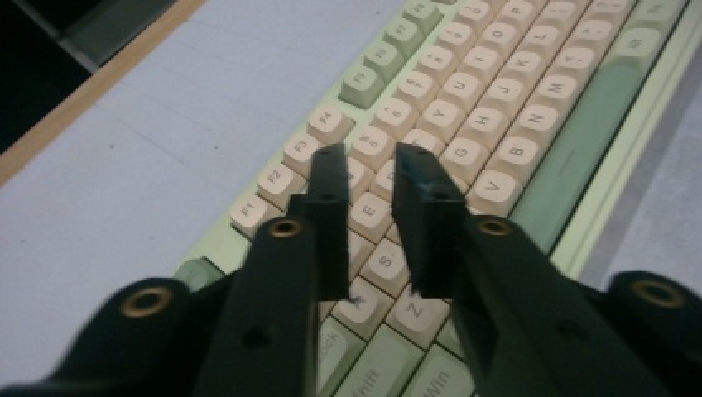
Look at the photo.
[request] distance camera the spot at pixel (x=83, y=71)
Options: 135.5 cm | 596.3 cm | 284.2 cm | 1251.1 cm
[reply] 135.5 cm
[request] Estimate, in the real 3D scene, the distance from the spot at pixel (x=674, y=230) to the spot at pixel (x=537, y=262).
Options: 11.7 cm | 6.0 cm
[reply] 11.7 cm
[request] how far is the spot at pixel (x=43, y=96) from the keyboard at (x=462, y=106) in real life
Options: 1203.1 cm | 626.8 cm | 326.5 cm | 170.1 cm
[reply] 170.1 cm
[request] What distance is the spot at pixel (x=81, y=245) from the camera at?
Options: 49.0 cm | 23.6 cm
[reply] 23.6 cm
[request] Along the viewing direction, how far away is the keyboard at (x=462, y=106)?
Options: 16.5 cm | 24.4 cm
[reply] 16.5 cm
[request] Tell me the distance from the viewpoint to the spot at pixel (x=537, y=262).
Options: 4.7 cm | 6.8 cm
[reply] 6.8 cm
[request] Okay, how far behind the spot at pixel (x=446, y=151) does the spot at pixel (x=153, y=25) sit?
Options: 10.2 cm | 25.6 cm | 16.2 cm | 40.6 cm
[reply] 25.6 cm
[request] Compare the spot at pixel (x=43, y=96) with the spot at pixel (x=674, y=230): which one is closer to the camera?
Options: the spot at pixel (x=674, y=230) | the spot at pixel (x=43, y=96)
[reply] the spot at pixel (x=674, y=230)
